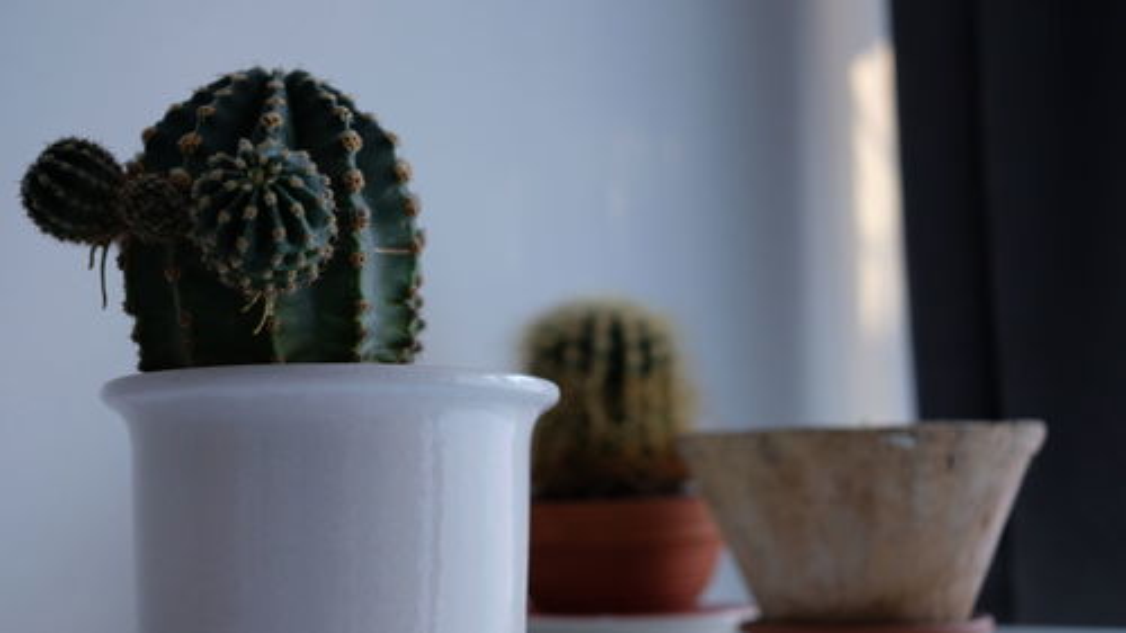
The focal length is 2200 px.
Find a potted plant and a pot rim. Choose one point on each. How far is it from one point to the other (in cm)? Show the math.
Potted plant: pixel (613, 467), depth ≈ 89.8 cm
Pot rim: pixel (327, 381), depth ≈ 59.6 cm
Difference in the image plane ≈ 9.5 cm
Depth difference = 89.8 − 59.6 = 30.2 cm
Total distance = √(difference in the image plane² + depth difference²) = √(9.5² + 30.2²) = 31.7 cm
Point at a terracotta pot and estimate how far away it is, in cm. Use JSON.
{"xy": [865, 516], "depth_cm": 80.8}
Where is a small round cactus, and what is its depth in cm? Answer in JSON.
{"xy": [609, 402], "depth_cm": 90.1}
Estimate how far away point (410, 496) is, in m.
0.61
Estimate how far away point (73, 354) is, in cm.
73.7
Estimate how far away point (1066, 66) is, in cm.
117.1
